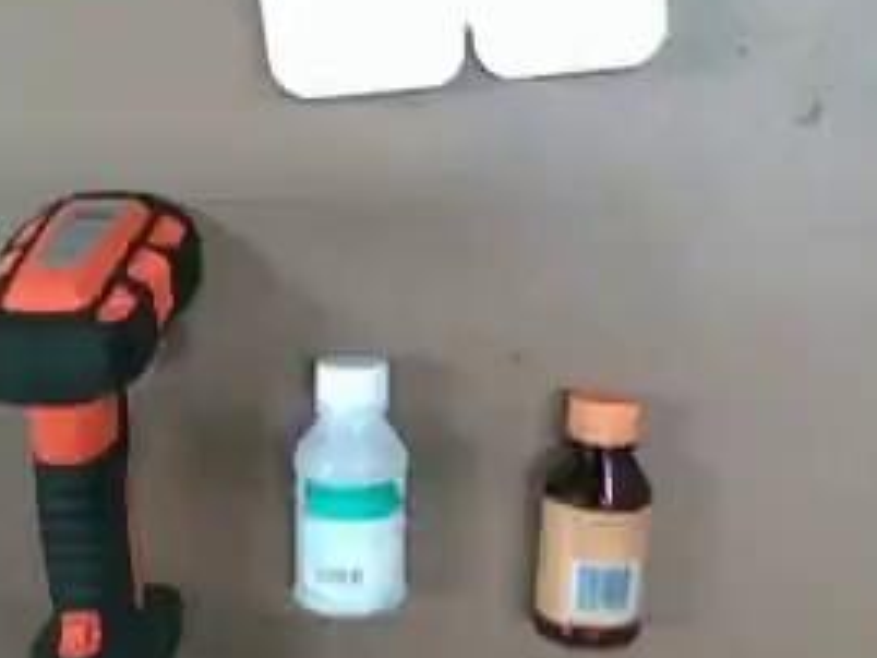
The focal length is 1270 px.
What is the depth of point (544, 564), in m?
0.508
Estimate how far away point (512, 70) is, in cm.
48.2
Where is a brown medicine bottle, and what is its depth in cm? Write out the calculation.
Position in the image: (593, 505)
Edge pixels: (586, 647), (602, 396)
Apparent size = √((602 - 586)² + (647 - 396)²) = 252 px
Real size ≈ 10.0 cm
Depth = focal length · real size / apparent size = 1270 · 10.0 / 252 = 50.4 cm
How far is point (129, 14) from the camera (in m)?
0.498
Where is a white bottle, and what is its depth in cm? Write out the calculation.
Position in the image: (351, 456)
Edge pixels: (351, 358), (351, 617)
Apparent size = 617 - 358 = 259 px
Real size ≈ 10.3 cm
Depth = focal length · real size / apparent size = 1270 · 10.3 / 259 = 50.5 cm
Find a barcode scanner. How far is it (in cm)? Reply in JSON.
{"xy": [70, 322], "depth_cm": 43.2}
